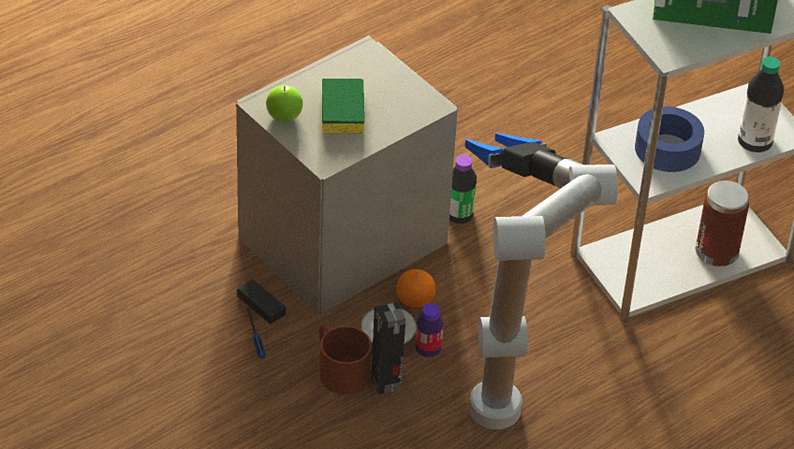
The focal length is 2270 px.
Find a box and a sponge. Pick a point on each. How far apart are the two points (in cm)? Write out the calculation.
Box: pixel (388, 347), depth: about 381.5 cm
Sponge: pixel (343, 106), depth: about 387.7 cm
Difference across the image: about 41.7 cm
Depth difference = 387.7 - 381.5 = 6.2 cm
Straight-line distance = sqrt(difference across the image^2 + depth difference^2) = sqrt(41.7^2 + 6.2^2) = 42.2 cm
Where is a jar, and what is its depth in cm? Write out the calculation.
Location: (722, 224)
Opposite edges: (714, 265), (730, 182)
Apparent span = sqrt((730 - 714)^2 + (265 - 182)^2) = 85 px
Actual span: about 16.0 cm
Distance = focal length * actual span / apparent span = 2270 * 16.0 / 85 = 427.3 cm
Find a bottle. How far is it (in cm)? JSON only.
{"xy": [463, 191], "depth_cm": 413.9}
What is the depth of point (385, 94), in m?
3.947
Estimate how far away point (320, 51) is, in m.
4.527
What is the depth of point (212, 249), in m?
4.126
